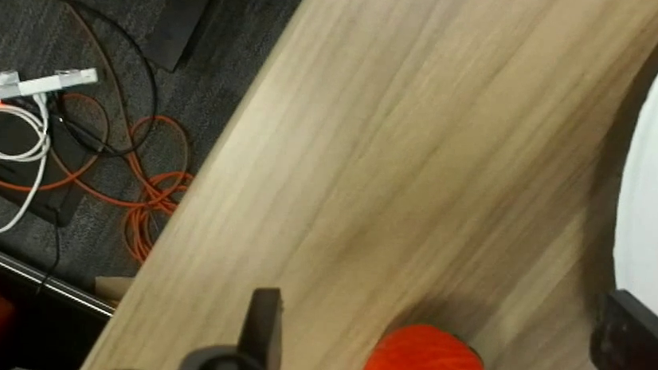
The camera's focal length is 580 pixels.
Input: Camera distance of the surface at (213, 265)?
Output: 214 mm
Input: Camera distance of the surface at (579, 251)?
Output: 208 mm
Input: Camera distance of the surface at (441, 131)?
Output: 201 mm
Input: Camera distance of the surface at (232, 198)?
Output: 208 mm
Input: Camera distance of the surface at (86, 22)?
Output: 1263 mm
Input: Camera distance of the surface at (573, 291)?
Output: 211 mm
